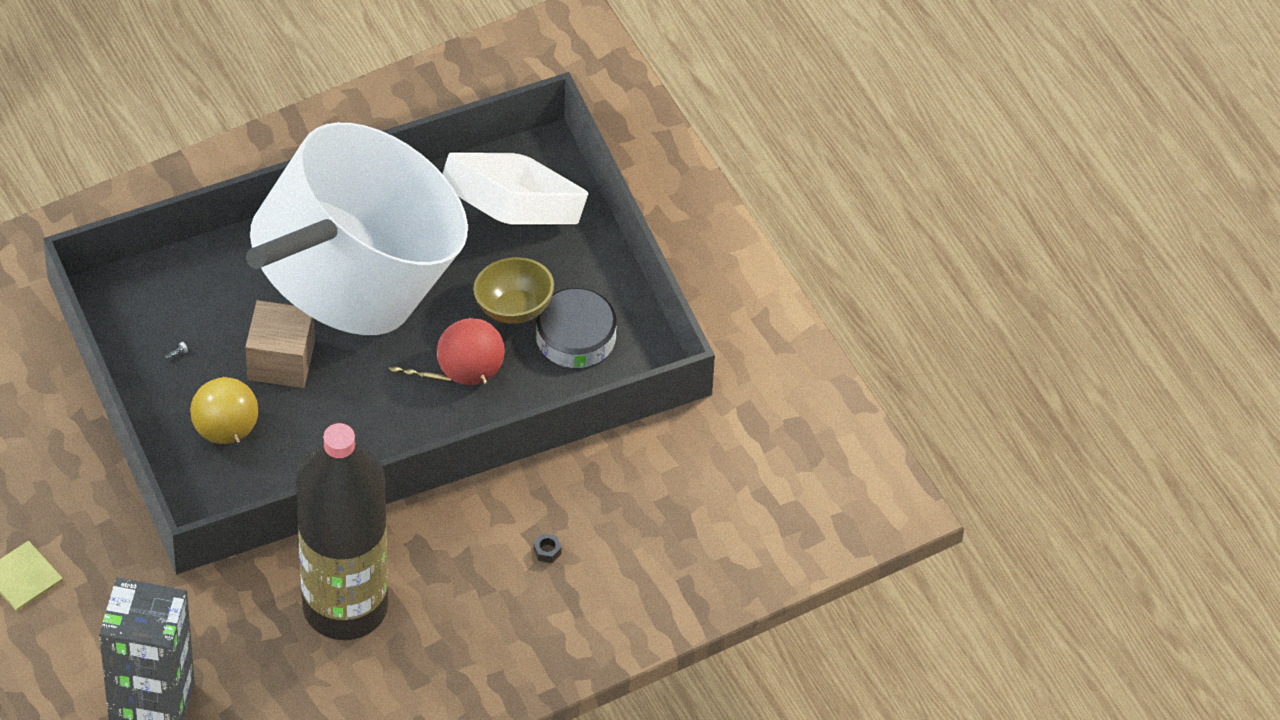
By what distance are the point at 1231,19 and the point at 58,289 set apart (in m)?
1.800

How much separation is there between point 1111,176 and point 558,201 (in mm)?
1160

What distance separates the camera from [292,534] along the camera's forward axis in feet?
17.661

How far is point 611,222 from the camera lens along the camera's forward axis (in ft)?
18.430

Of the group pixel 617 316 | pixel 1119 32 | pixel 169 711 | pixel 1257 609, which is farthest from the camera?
pixel 1119 32

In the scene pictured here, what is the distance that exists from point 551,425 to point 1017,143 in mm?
1269

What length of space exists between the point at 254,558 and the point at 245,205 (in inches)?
16.89

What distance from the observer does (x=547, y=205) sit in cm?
552.4

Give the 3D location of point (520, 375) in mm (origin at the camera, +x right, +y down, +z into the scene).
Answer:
(-126, 16, 5502)

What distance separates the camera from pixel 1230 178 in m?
6.481

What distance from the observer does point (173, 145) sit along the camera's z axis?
6.465 meters

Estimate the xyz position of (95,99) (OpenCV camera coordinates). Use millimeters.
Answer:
(-679, -325, 6502)

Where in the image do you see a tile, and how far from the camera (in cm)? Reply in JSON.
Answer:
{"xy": [26, 576], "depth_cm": 534.2}

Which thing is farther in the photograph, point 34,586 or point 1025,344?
point 1025,344

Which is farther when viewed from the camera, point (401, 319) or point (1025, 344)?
point (1025, 344)

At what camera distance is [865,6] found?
6.619 m

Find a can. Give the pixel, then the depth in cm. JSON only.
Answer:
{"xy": [576, 328], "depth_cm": 549.5}

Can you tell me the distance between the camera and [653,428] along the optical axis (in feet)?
17.954

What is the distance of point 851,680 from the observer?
605.7 cm
